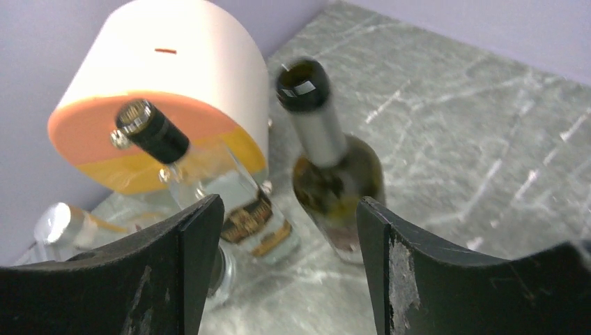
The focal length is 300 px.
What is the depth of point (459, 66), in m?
0.489
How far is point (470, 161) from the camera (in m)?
0.407
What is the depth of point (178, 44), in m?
0.310
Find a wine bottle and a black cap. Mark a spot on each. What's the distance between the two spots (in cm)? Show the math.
Wine bottle: at (337, 176), depth ≈ 21.4 cm
Black cap: at (144, 125), depth ≈ 19.9 cm
Difference in the image plane ≈ 13.4 cm
Depth difference = 21.4 − 19.9 = 1.5 cm
Straight-line distance = √(difference in the image plane² + depth difference²) = √(13.4² + 1.5²) = 13.5 cm
